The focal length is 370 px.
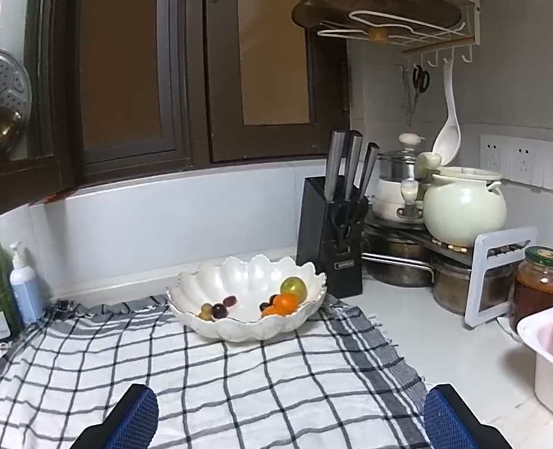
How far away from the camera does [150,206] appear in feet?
2.430

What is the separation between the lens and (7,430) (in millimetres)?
346

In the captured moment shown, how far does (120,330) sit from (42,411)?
0.801ft

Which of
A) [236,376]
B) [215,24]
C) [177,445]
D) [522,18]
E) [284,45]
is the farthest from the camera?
[284,45]

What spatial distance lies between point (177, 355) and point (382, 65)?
2.570ft

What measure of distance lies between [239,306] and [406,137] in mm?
494

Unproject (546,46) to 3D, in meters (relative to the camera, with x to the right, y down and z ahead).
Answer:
(0.487, -0.360, 0.486)

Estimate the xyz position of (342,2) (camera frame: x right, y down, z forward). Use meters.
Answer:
(0.102, -0.373, 0.522)

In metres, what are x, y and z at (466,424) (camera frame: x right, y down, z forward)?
(0.052, 0.053, 0.079)

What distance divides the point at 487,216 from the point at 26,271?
0.867m

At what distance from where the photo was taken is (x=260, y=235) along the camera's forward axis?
83.7 centimetres

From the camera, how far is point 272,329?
53.1 cm

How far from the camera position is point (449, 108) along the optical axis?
0.642m

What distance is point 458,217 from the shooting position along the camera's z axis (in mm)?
559

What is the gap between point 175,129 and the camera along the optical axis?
2.837 feet

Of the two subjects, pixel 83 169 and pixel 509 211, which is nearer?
pixel 509 211

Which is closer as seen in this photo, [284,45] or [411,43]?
[411,43]

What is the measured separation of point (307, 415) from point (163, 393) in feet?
0.654

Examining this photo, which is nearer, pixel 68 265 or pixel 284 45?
pixel 68 265

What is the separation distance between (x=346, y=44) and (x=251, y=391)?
83.7 cm

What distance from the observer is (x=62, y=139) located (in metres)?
0.657

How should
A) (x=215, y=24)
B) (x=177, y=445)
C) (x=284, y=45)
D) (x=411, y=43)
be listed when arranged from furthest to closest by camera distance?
(x=284, y=45)
(x=215, y=24)
(x=411, y=43)
(x=177, y=445)

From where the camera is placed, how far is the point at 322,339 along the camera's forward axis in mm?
563
